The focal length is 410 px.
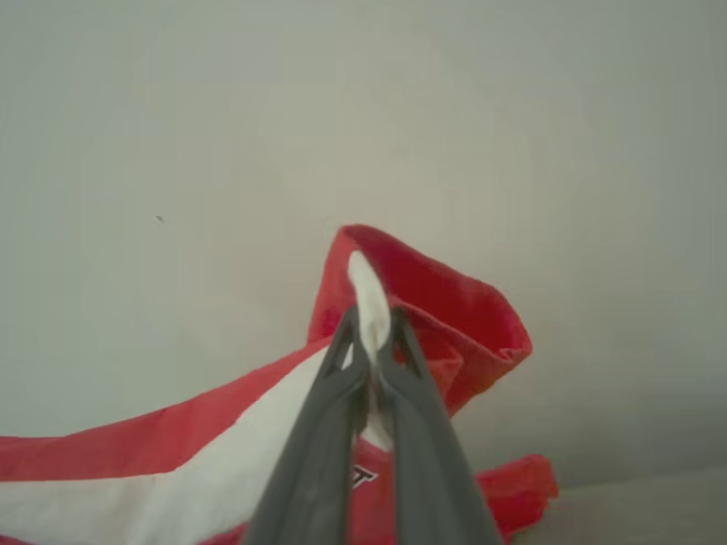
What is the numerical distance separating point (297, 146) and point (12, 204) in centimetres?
26.3

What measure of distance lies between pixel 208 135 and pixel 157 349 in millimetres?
221

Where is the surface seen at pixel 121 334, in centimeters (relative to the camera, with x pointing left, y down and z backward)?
(23.0, 6.0, -39.5)

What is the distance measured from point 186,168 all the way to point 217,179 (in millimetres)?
22

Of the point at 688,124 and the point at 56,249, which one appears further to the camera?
the point at 56,249

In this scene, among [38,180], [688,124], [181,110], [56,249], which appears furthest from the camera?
[56,249]

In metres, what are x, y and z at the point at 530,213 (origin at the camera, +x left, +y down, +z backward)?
(-0.098, -0.034, -0.234)

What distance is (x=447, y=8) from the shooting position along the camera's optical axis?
199 mm

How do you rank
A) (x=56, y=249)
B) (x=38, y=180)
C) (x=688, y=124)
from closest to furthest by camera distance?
1. (x=688, y=124)
2. (x=38, y=180)
3. (x=56, y=249)

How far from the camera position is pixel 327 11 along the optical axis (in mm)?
214

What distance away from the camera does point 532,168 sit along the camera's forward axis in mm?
222

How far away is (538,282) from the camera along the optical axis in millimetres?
254

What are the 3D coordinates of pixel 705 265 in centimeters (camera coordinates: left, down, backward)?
(-19.8, -0.5, -21.9)

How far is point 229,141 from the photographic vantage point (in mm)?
263

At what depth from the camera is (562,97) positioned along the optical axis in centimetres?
20.2

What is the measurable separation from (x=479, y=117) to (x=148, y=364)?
1.230ft

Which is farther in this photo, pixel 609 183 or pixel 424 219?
pixel 424 219

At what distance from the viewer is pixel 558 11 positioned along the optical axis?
0.611ft

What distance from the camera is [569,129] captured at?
8.18 inches

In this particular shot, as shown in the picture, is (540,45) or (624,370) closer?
(540,45)

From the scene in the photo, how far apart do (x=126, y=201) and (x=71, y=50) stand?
0.315ft

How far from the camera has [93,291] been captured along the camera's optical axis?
0.37 m

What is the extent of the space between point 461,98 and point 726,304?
200 mm
